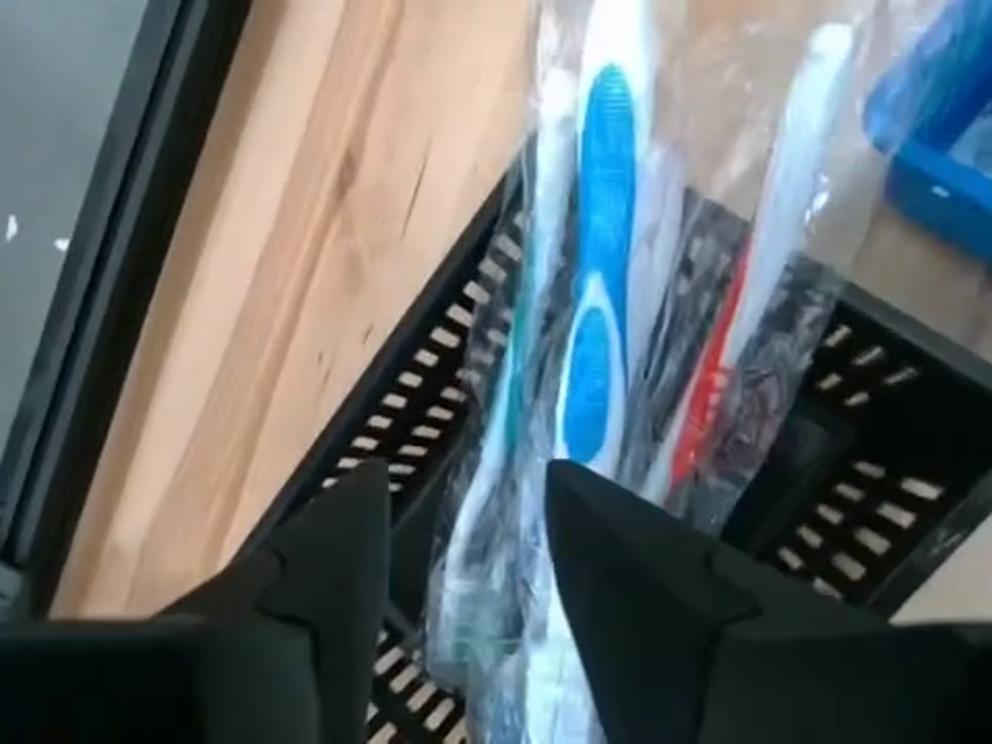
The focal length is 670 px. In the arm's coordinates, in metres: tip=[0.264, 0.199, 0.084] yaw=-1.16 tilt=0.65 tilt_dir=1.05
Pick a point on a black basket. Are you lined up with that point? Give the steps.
Black basket: at (902, 455)
Spot straight below the gripper: (533, 491)
Gap right in the image ≈ 0.074 m
Gap up in the image ≈ 0.007 m
Image right, in the arm's axes = (cos(yaw), sin(yaw)) = (cos(-1.16), sin(-1.16)) = (0.399, -0.917)
Image up, in the arm's axes = (-sin(yaw), cos(yaw)) = (0.917, 0.399)
Move = gap right × image right + gap up × image up = 0.074 × (0.399, -0.917) + 0.007 × (0.917, 0.399) = (0.036, -0.065) m
New position = tip + move = (0.264, 0.199) + (0.036, -0.065) = (0.300, 0.134) m
Distance to move = √(0.036² + (-0.065)²) = 0.074 m
Lined up (within 0.02 m)? 0.074 ≥ 0.02, so no
